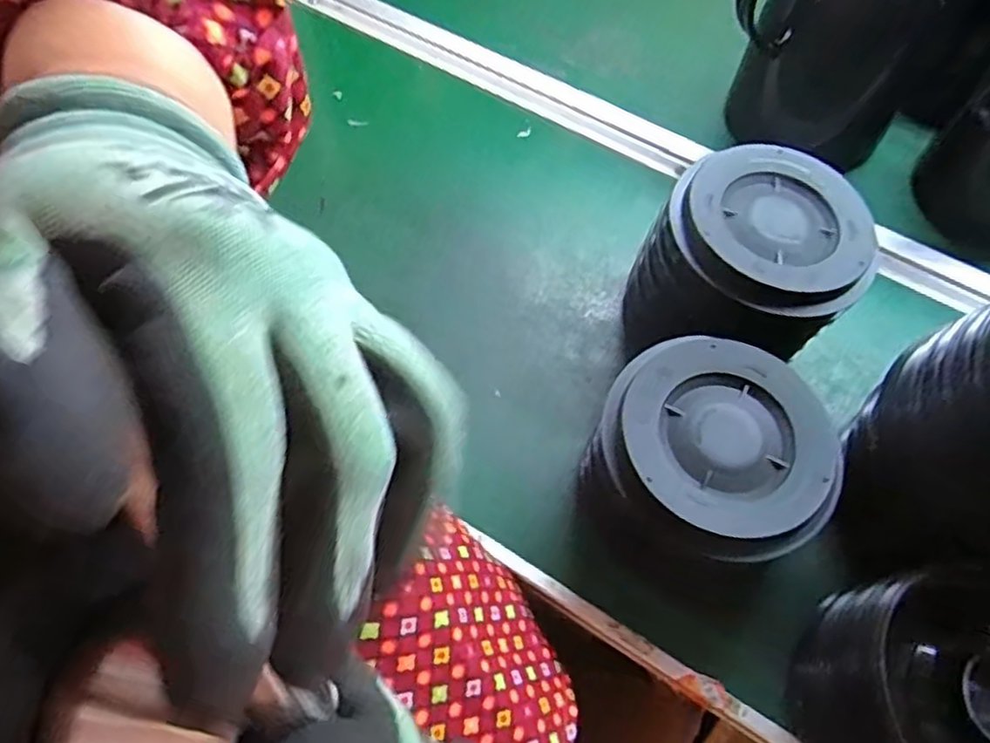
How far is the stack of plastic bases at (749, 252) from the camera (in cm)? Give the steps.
Edges: (632, 264), (877, 264)
Actual size: about 15.6 cm
Size in pixels = 877 - 632 = 245 px
Focal length: about 690 px
Depth = focal length * actual size / size in pixels = 690 * 15.6 / 245 = 43.9 cm
